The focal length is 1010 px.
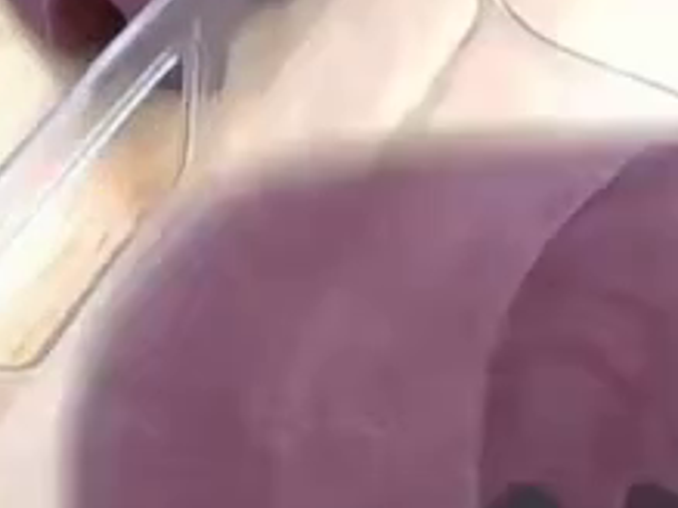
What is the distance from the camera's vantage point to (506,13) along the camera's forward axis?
357 millimetres

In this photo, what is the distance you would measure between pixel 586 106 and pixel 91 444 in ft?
0.611

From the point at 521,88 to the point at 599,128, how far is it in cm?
2.9

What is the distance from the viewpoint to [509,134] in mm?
324

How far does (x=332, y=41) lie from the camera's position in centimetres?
34.8

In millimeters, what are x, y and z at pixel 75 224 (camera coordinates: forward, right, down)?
(304, -73, -7)

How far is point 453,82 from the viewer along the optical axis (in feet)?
1.108

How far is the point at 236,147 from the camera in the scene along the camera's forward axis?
1.058ft

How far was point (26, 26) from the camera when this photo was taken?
0.349 metres

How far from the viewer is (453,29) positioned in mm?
352

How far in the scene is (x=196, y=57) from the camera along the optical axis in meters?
0.335

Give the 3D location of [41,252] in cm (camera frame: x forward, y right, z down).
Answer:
(29.9, -8.1, 0.0)

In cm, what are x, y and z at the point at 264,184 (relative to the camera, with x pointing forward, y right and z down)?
(31.5, -2.1, -2.0)

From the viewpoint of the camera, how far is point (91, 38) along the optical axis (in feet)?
1.104
